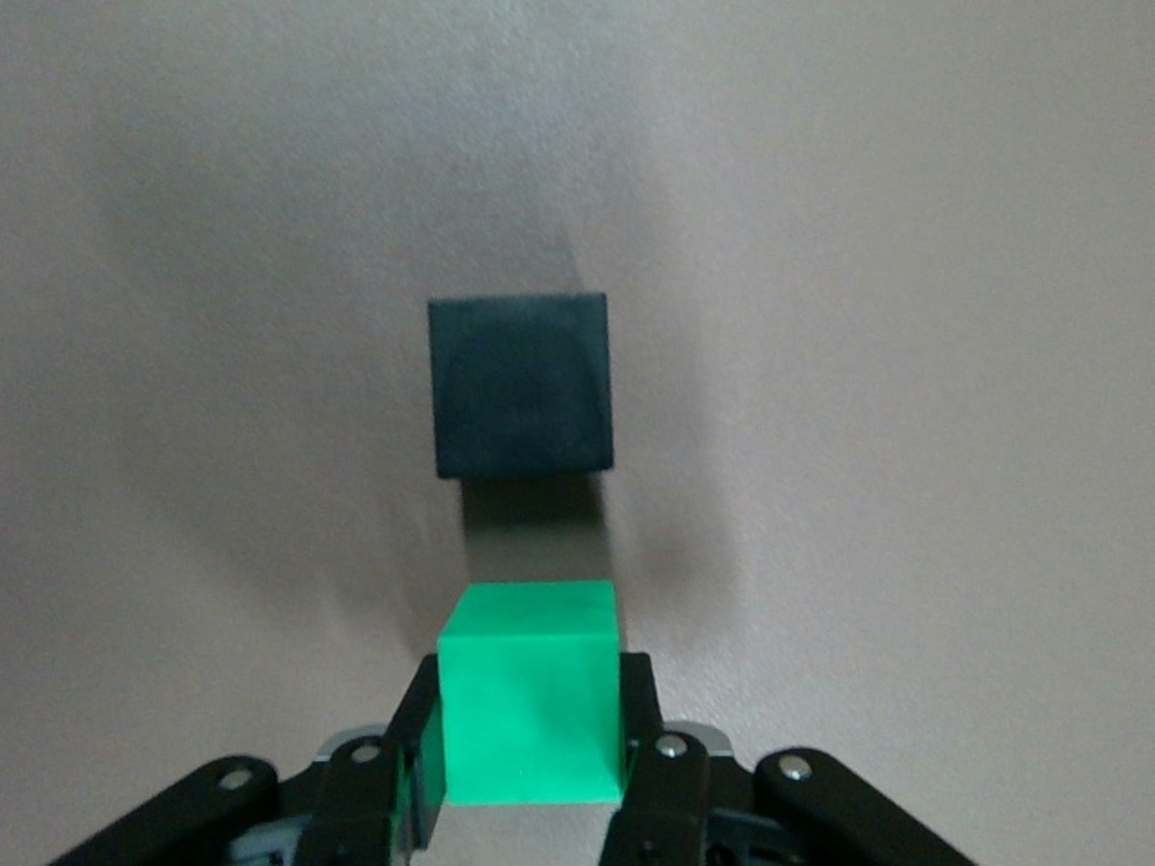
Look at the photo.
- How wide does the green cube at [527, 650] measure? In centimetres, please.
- about 3.4 cm
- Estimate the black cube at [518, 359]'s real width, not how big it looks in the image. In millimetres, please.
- about 34 mm
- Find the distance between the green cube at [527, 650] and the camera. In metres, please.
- about 0.135 m
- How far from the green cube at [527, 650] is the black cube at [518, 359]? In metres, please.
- about 0.056 m
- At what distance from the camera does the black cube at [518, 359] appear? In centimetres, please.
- about 13.6 cm
